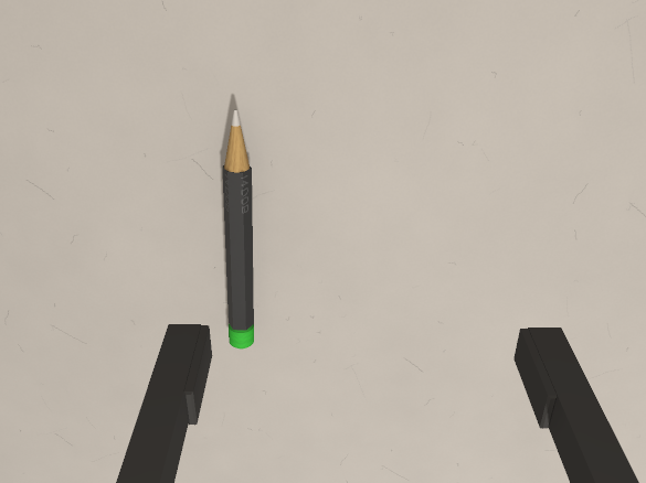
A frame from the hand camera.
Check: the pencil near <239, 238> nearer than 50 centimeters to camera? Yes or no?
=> Yes.
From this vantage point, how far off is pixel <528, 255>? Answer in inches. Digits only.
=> 10.0
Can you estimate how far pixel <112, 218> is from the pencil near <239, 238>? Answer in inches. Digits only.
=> 2.1
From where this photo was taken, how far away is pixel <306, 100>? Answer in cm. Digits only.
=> 22.6
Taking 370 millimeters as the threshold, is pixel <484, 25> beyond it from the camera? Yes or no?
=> No.
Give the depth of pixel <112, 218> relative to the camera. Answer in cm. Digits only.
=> 25.3
